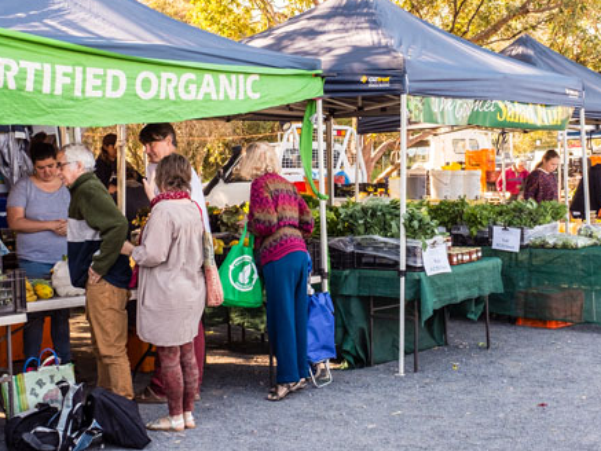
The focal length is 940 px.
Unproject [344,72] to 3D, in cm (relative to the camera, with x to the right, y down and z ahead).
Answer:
(35, -121, 742)

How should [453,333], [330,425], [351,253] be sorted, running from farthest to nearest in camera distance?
1. [453,333]
2. [351,253]
3. [330,425]

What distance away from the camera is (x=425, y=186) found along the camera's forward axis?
979 inches

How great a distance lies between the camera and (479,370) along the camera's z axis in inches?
300

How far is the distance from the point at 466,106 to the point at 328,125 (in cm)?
264

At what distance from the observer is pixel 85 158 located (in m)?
5.90

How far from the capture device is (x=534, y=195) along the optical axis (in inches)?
472

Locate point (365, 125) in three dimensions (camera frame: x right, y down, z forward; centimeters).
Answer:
(91, -140, 1321)

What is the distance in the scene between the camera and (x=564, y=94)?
887 centimetres

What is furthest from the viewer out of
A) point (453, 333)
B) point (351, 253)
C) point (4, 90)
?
point (453, 333)

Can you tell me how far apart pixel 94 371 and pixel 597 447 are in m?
4.14

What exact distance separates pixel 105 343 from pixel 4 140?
100.0 inches

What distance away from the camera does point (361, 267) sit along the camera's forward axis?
7737 mm

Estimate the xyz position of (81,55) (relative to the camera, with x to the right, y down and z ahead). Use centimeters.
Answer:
(-126, -98, 552)

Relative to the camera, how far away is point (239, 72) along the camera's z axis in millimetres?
6467

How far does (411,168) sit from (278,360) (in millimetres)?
24466

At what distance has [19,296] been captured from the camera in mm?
5689

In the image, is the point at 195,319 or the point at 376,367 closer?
the point at 195,319

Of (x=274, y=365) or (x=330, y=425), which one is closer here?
(x=330, y=425)

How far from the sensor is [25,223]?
22.0 feet

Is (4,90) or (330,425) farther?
(330,425)

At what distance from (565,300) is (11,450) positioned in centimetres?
580

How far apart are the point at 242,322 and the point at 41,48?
3033 mm
